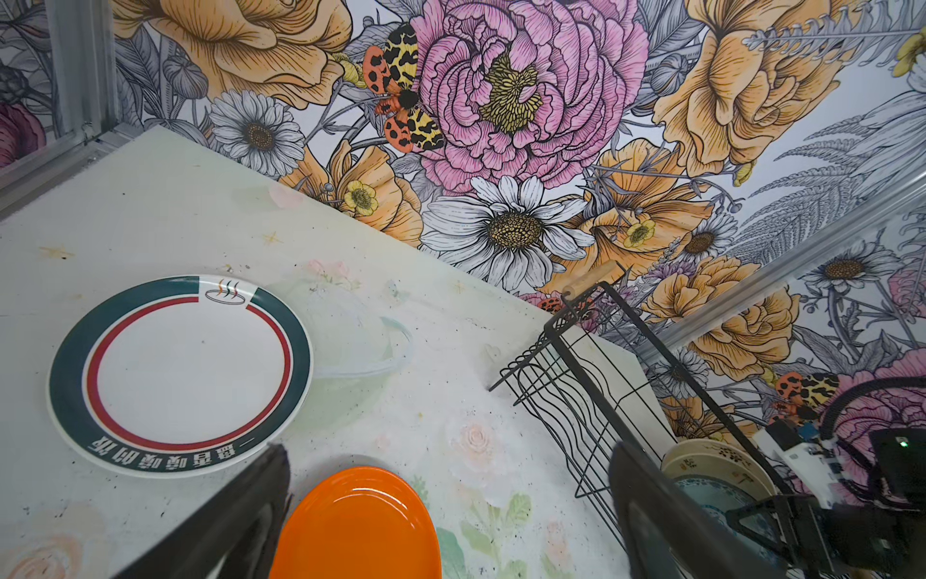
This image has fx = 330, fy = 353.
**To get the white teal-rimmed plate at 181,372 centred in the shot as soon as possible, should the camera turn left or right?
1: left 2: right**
1: left

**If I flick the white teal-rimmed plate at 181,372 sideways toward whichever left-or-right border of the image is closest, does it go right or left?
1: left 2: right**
1: left

